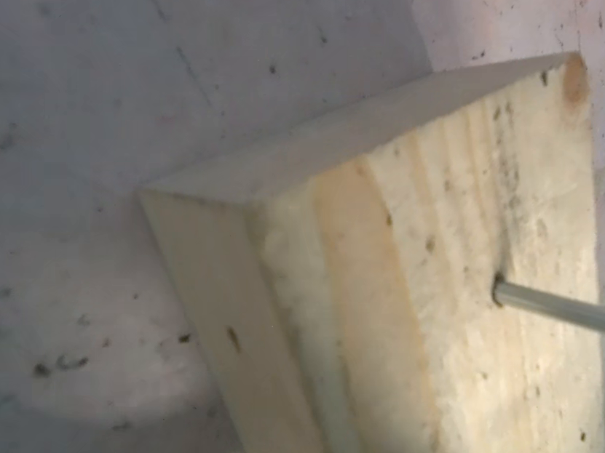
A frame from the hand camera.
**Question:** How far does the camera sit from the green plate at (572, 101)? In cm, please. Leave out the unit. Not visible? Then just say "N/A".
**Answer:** N/A

